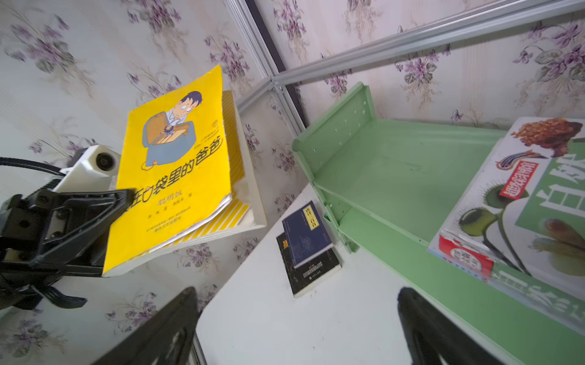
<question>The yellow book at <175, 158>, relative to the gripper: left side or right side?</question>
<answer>From what I can see, left.</answer>
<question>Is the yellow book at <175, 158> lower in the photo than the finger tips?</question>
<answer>No.</answer>
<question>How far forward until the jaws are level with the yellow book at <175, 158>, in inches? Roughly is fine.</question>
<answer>Something like 5 inches.</answer>
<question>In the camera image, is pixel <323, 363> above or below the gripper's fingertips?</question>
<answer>In the camera image, pixel <323, 363> is below the gripper's fingertips.</answer>
